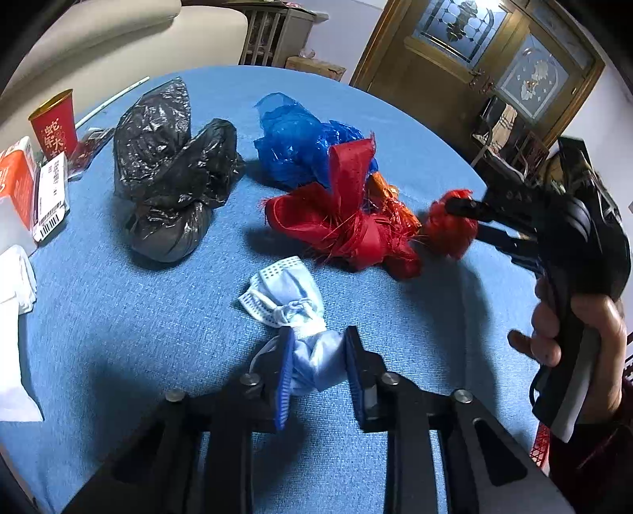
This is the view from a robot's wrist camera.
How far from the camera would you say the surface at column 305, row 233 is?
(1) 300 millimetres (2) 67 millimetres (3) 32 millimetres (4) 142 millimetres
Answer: (4)
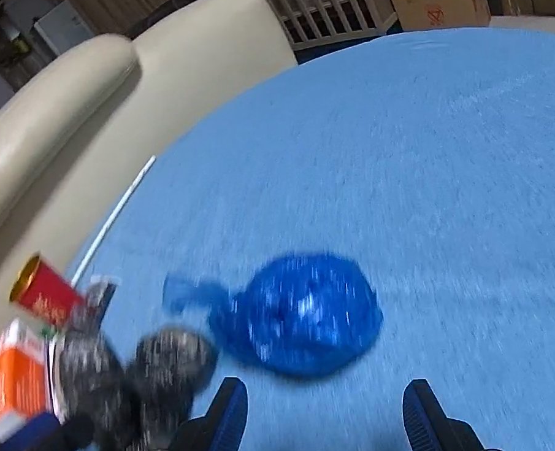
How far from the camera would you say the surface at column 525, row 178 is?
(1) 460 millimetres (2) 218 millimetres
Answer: (2)
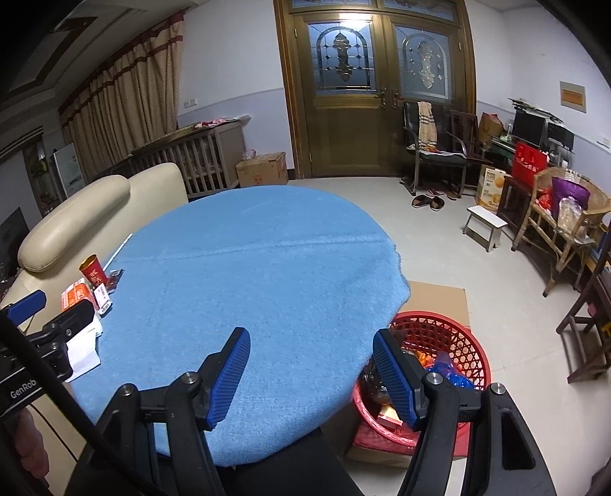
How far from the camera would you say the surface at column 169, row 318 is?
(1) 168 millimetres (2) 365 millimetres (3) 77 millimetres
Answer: (2)
